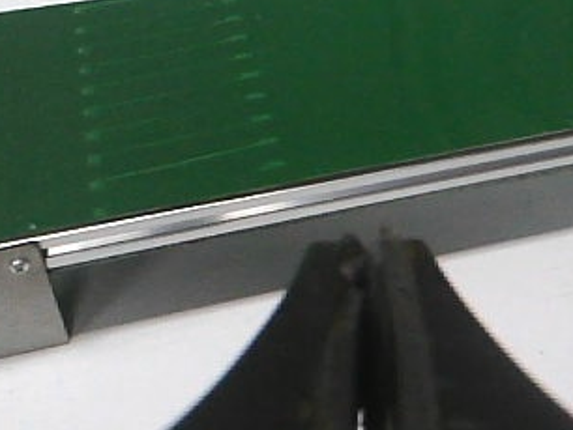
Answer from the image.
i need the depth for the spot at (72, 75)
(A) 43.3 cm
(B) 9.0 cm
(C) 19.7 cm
(A) 43.3 cm
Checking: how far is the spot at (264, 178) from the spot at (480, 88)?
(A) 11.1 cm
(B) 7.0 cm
(A) 11.1 cm
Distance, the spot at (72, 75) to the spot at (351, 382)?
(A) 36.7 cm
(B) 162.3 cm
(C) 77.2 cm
(A) 36.7 cm
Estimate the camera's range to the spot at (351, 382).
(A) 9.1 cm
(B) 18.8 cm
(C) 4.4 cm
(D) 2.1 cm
(A) 9.1 cm
